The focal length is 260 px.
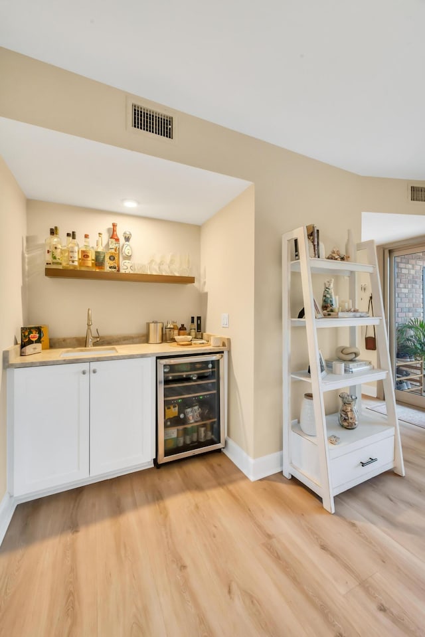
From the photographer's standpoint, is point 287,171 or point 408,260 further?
point 408,260

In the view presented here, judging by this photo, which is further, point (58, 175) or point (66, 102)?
point (58, 175)

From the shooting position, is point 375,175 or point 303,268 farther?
point 375,175

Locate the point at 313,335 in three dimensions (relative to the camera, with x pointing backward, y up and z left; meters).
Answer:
(-1.66, -0.11, -0.64)

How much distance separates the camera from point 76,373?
1797 millimetres

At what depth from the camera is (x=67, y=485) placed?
5.99 ft

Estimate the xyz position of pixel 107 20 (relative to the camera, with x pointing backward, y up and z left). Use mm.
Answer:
(-1173, 1332, 467)

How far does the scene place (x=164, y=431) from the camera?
212 centimetres

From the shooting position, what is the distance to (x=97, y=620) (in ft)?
3.48

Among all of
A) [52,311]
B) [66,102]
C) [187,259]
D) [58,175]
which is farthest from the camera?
[187,259]

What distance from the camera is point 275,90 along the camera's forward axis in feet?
5.04

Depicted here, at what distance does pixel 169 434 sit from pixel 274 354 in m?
1.09

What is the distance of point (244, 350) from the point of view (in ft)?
6.74

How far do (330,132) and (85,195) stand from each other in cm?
193

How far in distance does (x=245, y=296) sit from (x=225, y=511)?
144 cm

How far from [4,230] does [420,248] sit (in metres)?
4.24

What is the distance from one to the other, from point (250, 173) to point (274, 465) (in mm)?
2210

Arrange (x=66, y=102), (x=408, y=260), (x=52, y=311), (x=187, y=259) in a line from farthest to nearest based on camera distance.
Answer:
(x=408, y=260) → (x=187, y=259) → (x=52, y=311) → (x=66, y=102)

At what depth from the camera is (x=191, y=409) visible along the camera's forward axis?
230cm

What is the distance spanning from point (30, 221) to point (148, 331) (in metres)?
1.34

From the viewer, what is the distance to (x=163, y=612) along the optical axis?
109 centimetres

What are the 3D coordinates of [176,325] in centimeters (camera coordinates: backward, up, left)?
(-271, -7, 37)

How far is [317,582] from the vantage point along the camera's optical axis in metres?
1.19
